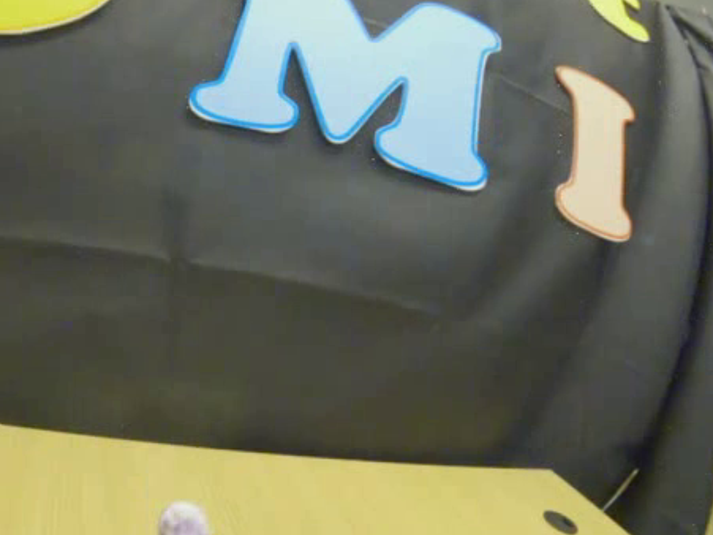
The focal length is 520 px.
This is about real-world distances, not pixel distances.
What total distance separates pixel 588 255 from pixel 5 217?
0.755 meters

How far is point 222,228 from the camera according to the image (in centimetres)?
54.4

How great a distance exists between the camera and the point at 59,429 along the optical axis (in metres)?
0.472

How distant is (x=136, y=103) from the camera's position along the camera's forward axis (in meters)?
0.487

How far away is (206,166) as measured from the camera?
52.9 cm

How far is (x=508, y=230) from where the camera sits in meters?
0.700

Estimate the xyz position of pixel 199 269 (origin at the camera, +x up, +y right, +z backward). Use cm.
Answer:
(-0.1, -16.9, -53.6)

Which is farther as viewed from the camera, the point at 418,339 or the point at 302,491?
the point at 418,339

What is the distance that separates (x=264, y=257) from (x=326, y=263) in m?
0.079

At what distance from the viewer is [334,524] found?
42.9 centimetres

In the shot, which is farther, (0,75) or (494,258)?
(494,258)

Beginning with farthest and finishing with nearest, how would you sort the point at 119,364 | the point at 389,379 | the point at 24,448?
the point at 389,379 → the point at 119,364 → the point at 24,448

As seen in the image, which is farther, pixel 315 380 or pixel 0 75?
pixel 315 380

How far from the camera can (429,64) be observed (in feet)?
2.076

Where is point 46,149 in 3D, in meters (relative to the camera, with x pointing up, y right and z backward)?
(0.159, -0.298, -0.445)

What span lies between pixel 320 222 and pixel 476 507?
43.4 centimetres

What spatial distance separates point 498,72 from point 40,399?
2.638 ft

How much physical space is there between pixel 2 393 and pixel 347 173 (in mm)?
498

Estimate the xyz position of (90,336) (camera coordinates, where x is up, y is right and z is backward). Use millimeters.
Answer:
(-76, -282, -484)

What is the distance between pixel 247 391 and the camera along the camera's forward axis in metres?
0.580

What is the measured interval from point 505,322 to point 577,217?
0.706ft

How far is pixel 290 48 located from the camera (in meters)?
0.555

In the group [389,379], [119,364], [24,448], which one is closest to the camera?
[24,448]
